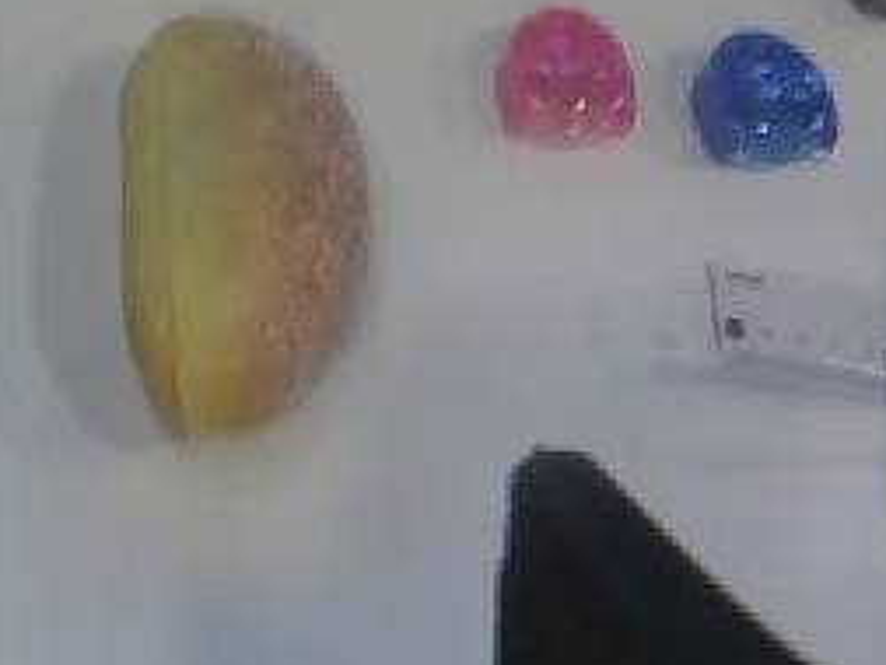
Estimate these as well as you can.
1. What is the distance between the camera and the bread (m)? Roughly is fine. Answer in JSON.
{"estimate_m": 0.40}
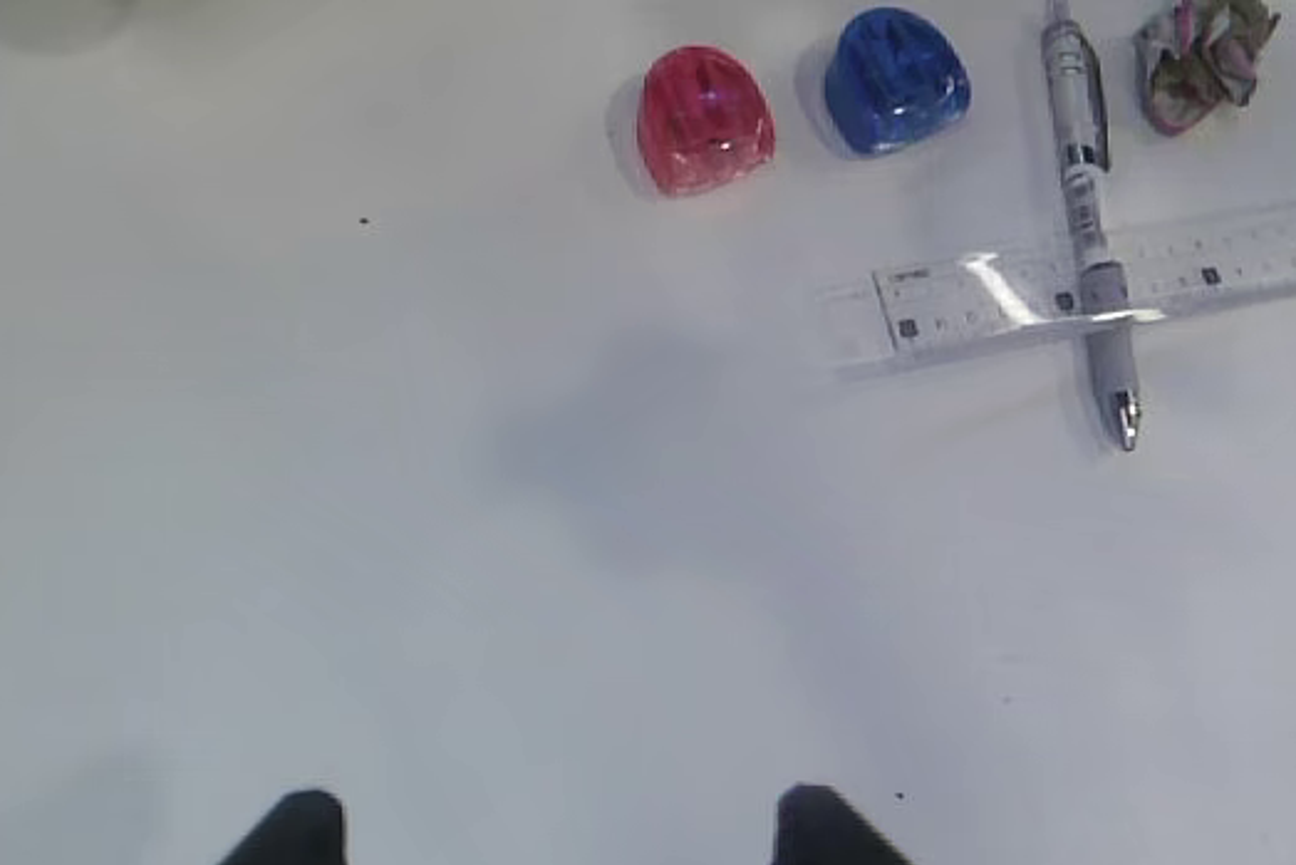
2. What is the distance between the camera and the sharpeners (m)? Roughly is fine. Answer in JSON.
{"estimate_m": 0.36}
